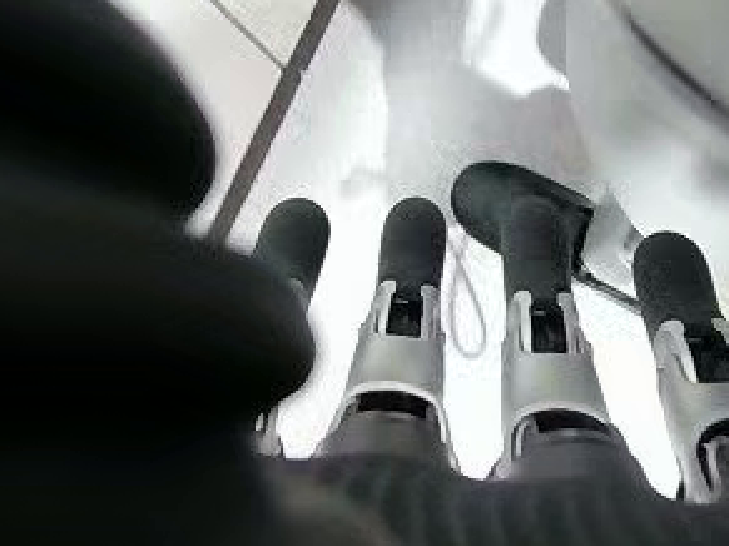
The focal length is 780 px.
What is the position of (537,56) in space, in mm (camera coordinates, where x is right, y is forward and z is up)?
(132, 572, 166)

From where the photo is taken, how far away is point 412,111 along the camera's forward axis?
580 mm

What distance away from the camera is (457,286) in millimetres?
570

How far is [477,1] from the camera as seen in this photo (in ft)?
1.909

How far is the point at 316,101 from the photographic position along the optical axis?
58.2cm

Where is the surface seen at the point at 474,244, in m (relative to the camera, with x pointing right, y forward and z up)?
(0.081, 0.565, 0.022)

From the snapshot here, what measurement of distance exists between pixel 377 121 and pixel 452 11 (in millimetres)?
105

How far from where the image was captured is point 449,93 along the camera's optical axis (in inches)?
22.77

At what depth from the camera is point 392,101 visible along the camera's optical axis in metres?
0.582

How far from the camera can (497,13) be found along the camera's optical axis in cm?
58.0

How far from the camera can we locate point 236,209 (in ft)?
1.860

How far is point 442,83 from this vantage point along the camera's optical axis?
57.9 cm

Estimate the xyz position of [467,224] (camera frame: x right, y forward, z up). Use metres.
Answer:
(0.074, 0.550, 0.036)

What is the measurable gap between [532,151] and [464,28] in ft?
0.362
